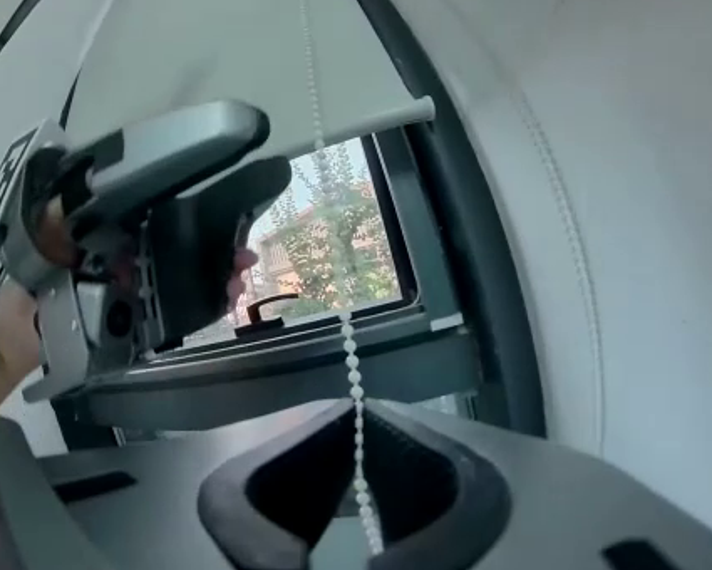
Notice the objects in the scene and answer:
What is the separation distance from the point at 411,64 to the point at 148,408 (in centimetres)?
56.0

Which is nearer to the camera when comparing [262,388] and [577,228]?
[577,228]

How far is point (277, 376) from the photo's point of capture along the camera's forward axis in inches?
10.60

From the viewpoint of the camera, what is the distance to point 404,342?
0.25m

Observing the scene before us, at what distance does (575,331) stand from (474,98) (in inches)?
7.67

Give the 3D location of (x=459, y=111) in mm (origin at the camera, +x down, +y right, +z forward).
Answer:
(-164, 98, 200)

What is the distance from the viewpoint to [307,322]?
494 mm

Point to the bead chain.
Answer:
(354, 371)

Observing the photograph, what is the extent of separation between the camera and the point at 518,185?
6.23 inches

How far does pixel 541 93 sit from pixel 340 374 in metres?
0.28

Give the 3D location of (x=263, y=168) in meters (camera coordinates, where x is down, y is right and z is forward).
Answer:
(-0.070, -0.056, 0.139)

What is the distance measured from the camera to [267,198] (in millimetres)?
140

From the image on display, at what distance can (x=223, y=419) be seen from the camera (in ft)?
0.91

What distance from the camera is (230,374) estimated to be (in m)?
0.27

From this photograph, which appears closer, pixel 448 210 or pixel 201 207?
pixel 201 207

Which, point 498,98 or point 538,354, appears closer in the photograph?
point 498,98

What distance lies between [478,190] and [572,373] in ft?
0.54

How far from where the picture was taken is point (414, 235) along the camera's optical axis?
243 millimetres
